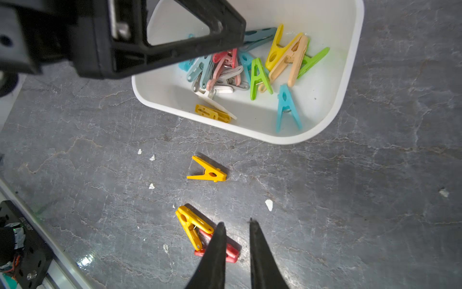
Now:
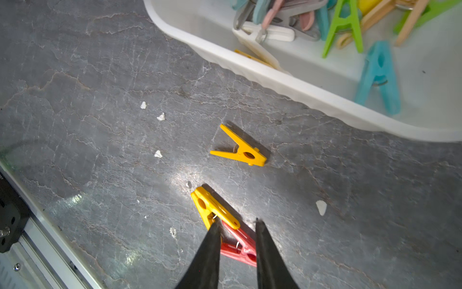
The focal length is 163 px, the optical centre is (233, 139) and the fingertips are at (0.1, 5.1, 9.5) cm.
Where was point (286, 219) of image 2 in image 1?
[246, 219]
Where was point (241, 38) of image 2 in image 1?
[199, 96]
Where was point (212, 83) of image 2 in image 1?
[185, 128]
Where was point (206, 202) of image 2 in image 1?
[186, 216]
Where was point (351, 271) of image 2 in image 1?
[298, 252]
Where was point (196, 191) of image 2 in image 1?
[179, 209]
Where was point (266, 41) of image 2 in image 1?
[216, 94]
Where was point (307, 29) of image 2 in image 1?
[238, 84]
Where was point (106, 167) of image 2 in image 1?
[113, 204]
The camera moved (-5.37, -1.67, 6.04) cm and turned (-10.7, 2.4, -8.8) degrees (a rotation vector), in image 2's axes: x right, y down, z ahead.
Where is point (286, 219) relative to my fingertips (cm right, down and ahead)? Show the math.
Same point in image 1: (246, 219)
Lens distortion: small
Corrected for the turn = (246, 219) rotated by (10.7, -2.4, 8.8) degrees = (229, 185)
Disparity in x = 229 - 286 = -57 px
Pixels from centre = 229 - 233 = -4 px
Depth = (focal length · move right - pixels from centre · move ahead) / disparity = (163 · (-5.37) - (-4) · 6.04) / (-57) = (-875.31 - (-24.16)) / (-57) = -851.15 / (-57) = 14.9 cm
Right of the camera ≈ 4.8 cm
Down from the camera ≈ 6.7 cm
Offset = (right, down, depth) - fingertips = (4.8, 6.7, 14.9) - (0.1, 5.1, 9.5) = (4.7, 1.6, 5.4) cm
Would closing now pinch that exact spot? no
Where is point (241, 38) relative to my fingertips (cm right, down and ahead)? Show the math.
Same point in image 1: (199, 96)
Lens distortion: small
Corrected for the turn = (199, 96) rotated by (10.7, -2.4, 8.8) degrees = (199, 55)
Disparity in x = 199 - 241 = -42 px
Pixels from centre = 199 - 233 = -34 px
Depth = (focal length · move right - pixels from centre · move ahead) / disparity = (163 · (-5.37) - (-34) · 6.04) / (-42) = (-875.31 - (-205.36)) / (-42) = -669.95 / (-42) = 16.0 cm
Right of the camera ≈ 0.7 cm
Down from the camera ≈ -9.3 cm
Offset = (right, down, depth) - fingertips = (0.7, -9.3, 16.0) - (0.1, 5.1, 9.5) = (0.6, -14.4, 6.5) cm
Would closing now pinch that exact spot? no
